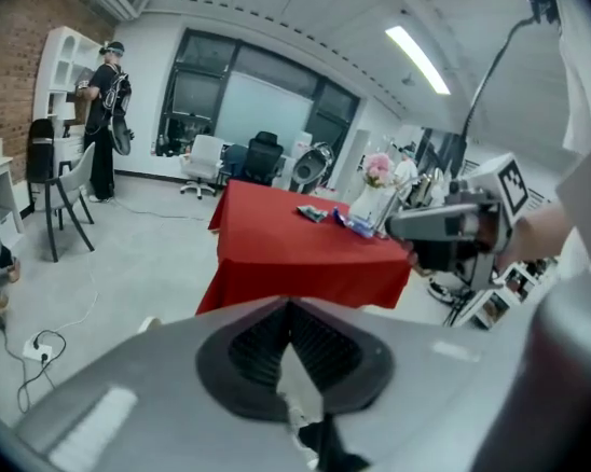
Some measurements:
- the surface at [399, 263]–the crumpled wrapper at [314, 211] distance (metres): 0.4
- deeper of the surface at [302, 96] and the crumpled wrapper at [314, 211]: surface at [302, 96]
- depth at the surface at [246, 281] (metres): 0.4
